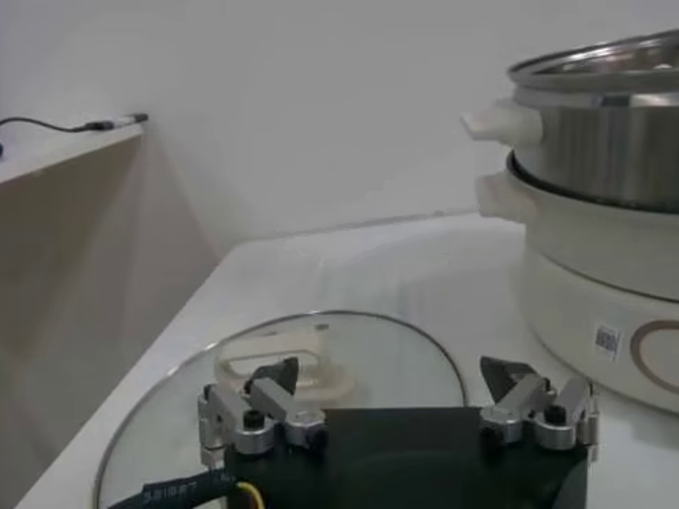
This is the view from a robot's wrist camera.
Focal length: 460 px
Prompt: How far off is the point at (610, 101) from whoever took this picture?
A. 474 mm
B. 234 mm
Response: B

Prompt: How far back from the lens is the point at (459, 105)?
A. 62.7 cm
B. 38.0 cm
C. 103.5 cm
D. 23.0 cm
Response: A

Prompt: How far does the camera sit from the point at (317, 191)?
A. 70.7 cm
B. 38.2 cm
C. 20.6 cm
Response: A

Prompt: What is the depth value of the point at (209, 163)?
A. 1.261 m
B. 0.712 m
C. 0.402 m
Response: B

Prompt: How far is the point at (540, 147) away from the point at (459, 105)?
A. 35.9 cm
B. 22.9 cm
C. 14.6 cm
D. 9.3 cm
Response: A

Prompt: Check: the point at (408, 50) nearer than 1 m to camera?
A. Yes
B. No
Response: A

